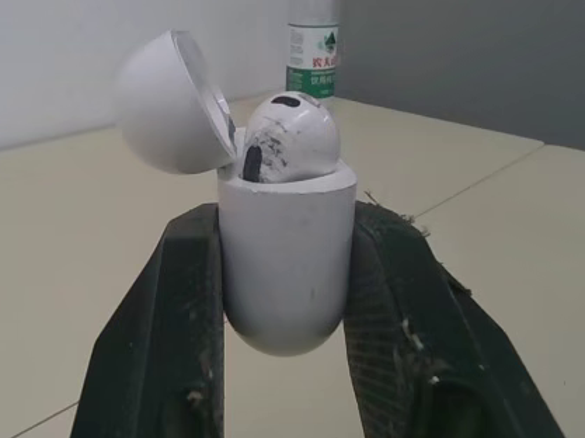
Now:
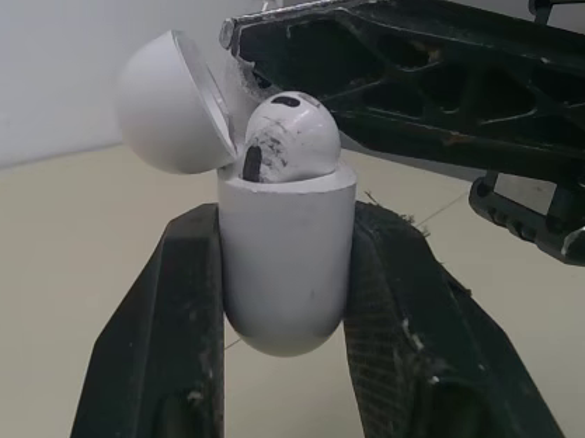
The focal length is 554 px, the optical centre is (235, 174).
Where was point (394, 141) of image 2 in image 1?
moved
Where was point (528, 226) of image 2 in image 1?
moved
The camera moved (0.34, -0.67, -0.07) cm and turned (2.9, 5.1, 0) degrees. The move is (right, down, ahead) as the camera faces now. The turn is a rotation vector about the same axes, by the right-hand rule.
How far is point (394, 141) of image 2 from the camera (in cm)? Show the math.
Same point in image 1: it moved, so can't triangulate
Estimated depth ≈ 9.2 cm
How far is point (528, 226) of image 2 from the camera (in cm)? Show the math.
Same point in image 1: it moved, so can't triangulate
Estimated depth ≈ 11.0 cm
